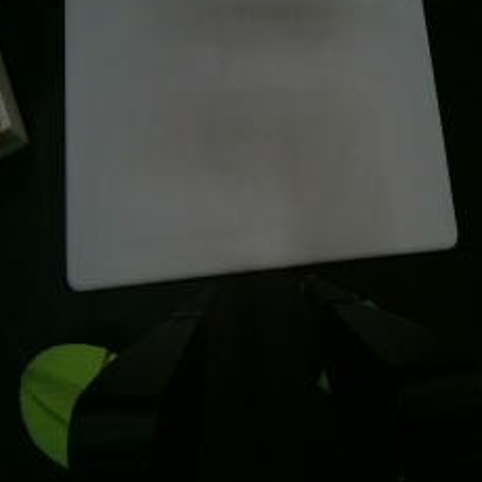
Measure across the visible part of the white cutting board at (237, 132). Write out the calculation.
Physical span ≈ 26.7 cm
Edge pixels: (68, 132), (441, 132)
Apparent span = 441 - 68 = 373 px
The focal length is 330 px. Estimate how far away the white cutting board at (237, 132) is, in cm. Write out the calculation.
Distance from the camera = focal length · physical span / apparent span = 330 · 26.7 / 373 = 23.6 cm
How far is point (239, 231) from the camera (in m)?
0.216
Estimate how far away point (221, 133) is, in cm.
22.1
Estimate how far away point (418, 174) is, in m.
0.239
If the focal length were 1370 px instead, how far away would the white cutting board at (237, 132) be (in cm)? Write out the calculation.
Distance from the camera = focal length · physical span / apparent span = 1370 · 26.7 / 373 = 98.1 cm
